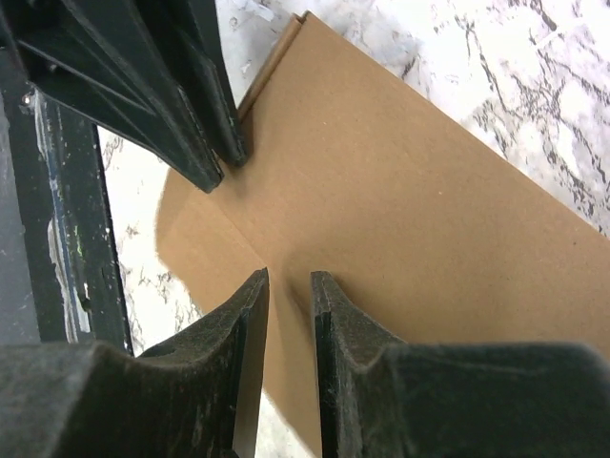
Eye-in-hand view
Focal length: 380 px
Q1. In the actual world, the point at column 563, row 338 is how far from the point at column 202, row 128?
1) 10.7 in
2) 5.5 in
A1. 2)

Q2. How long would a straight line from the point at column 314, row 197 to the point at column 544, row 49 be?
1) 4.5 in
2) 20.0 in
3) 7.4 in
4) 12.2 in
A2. 1)

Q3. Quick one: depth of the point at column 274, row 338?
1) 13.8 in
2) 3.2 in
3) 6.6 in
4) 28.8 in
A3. 3)

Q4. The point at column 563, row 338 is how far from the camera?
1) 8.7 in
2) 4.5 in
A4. 2)

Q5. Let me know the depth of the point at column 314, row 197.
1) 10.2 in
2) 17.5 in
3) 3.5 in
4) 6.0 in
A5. 4)

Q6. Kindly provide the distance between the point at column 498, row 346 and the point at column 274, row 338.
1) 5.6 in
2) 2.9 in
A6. 1)

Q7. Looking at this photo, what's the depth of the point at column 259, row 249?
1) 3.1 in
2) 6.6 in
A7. 2)

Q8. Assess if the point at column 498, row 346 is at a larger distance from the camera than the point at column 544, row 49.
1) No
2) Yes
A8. 1)

